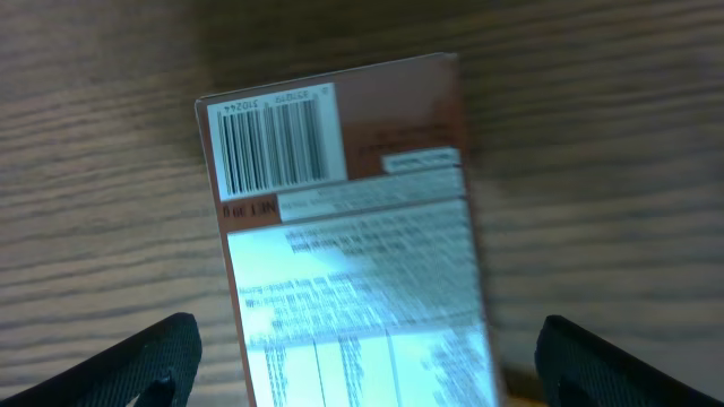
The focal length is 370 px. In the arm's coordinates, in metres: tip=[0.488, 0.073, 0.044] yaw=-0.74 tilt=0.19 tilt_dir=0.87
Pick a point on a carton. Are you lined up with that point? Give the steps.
Carton: pixel (338, 215)
Where the gripper would land: (361, 316)
Error right in the image ≈ -0.007 m
Error up in the image ≈ 0.028 m
Image right, in the arm's axes = (cos(yaw), sin(yaw)) = (cos(-0.74), sin(-0.74)) = (0.738, -0.674)
Image up, in the arm's axes = (-sin(yaw), cos(yaw)) = (0.674, 0.738)
Move = error right * image right + error up * image up = -0.007 * (0.738, -0.674) + 0.028 * (0.674, 0.738) = (0.014, 0.025) m
New position = tip + move = (0.488, 0.073) + (0.014, 0.025) = (0.502, 0.098) m
Distance to move = sqrt(0.014^2 + 0.025^2) = 0.029 m
Lined up (within 0.02 m)? 0.029 >= 0.02, so no
